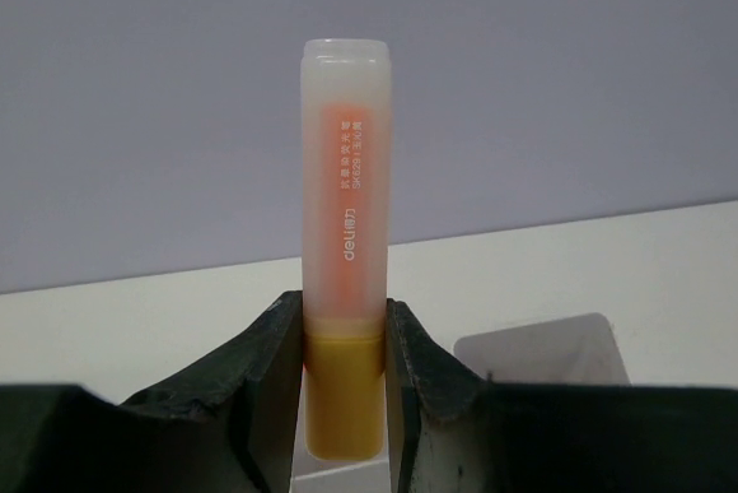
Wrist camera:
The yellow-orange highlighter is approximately 0.021 metres in width.
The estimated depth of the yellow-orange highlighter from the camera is 0.120 metres.
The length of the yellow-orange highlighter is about 0.108 metres.
